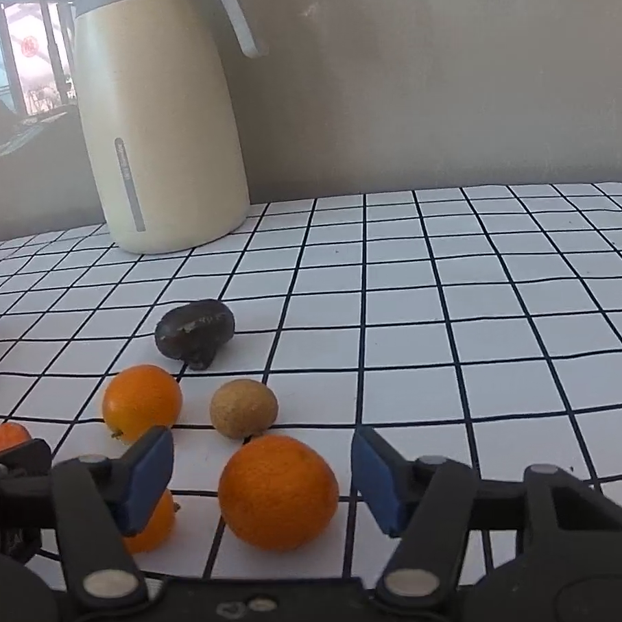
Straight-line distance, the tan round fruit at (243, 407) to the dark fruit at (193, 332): 62 mm.
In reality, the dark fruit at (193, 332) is 31 mm wide.
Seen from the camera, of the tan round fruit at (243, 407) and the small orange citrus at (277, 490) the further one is the tan round fruit.
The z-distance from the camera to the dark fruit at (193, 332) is 250 mm.
